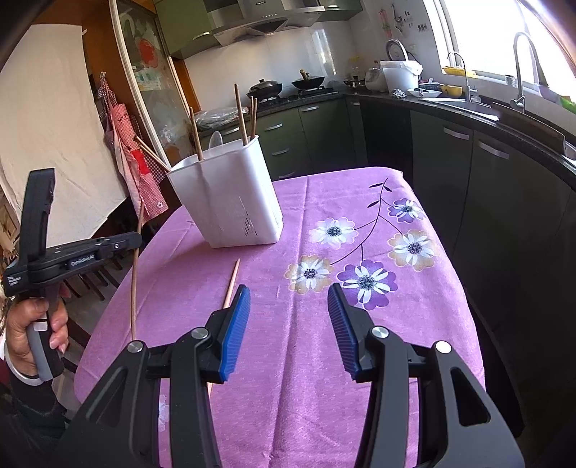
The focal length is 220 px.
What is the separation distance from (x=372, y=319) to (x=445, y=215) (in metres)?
0.886

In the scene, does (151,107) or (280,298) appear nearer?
(280,298)

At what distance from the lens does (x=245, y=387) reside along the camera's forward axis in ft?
0.599

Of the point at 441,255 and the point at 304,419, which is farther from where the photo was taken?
the point at 441,255

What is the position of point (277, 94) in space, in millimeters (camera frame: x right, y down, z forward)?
(-79, -1234, 1634)

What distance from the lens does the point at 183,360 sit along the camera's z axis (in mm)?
60

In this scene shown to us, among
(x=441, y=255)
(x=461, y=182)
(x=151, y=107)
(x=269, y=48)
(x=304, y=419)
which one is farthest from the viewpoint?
(x=269, y=48)

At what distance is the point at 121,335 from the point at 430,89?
161.4 centimetres

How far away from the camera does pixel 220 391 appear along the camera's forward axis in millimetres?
182

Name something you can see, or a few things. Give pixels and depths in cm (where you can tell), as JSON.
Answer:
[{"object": "sink", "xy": [468, 104]}, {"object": "holder", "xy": [230, 202], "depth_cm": 30.3}]

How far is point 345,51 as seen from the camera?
1.624 meters

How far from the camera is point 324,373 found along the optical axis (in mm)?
178

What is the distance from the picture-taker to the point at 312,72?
1756mm

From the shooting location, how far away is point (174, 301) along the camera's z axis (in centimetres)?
30.4

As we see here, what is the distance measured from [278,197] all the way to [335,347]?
33.7 cm

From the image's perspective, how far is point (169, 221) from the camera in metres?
0.543

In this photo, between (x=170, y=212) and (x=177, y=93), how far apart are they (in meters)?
1.089

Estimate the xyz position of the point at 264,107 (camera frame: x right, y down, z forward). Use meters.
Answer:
(-0.179, -1.087, 1.622)
